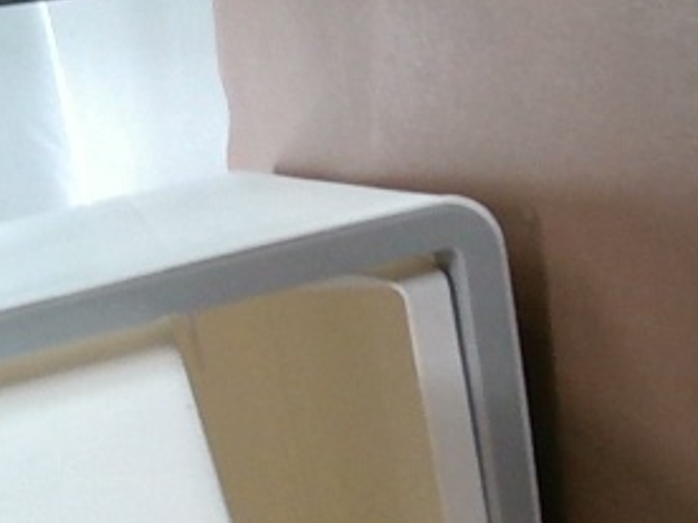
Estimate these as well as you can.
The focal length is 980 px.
### Does pixel <317, 34> or pixel <453, 13> sit farther from the camera?
Pixel <317, 34>

### Please give distance of pixel <613, 370> from pixel <453, 13>.
About 4.5in

### Give me the depth of pixel <686, 450>.
About 7.9in

### Pixel <284, 117> or pixel <618, 84>: which one is farther away from the camera?
Pixel <284, 117>

### the depth at pixel <332, 82>?
About 16.5in

### Checking: how far is pixel <613, 370> from my camera right now?
About 8.9in

### Straight-line distance, pixel <618, 84> to pixel <686, 450>?
About 3.0in

